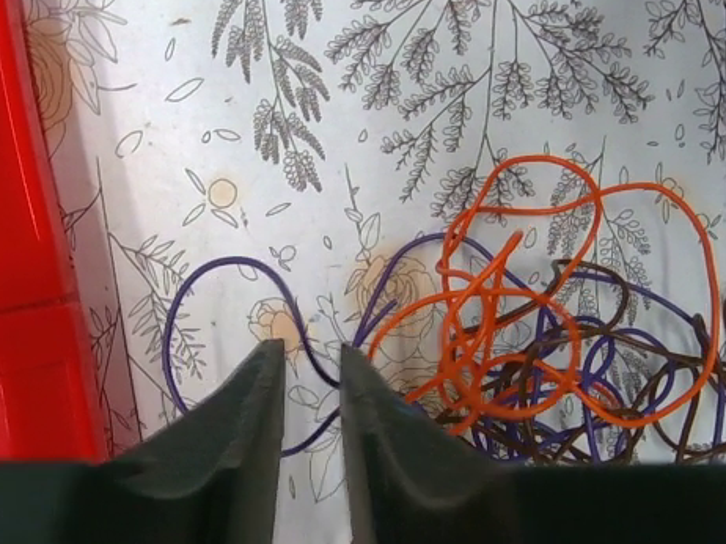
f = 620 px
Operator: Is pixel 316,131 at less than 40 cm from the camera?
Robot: Yes.
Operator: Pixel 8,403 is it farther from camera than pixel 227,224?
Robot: No.
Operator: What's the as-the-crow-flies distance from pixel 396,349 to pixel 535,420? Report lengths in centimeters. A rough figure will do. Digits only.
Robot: 5
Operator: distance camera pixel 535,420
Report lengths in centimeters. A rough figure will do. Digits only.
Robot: 21
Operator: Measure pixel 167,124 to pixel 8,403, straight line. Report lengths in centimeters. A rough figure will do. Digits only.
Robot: 10
